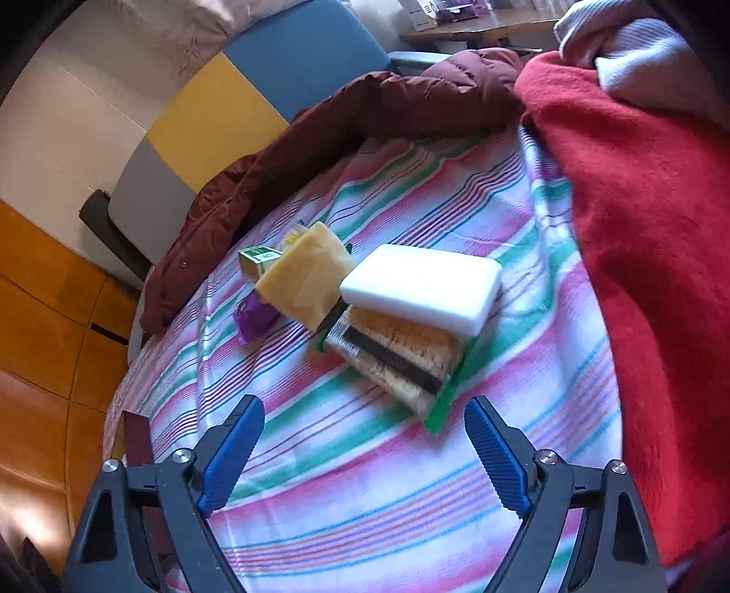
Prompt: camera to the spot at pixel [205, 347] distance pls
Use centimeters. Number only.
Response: 31.3

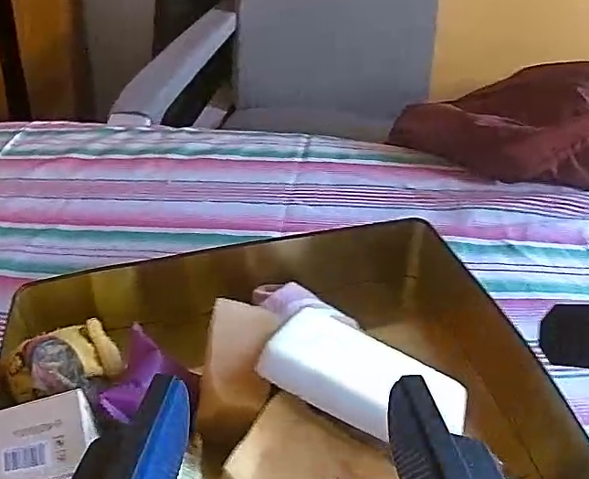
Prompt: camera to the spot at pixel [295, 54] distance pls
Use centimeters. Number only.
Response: 102.3

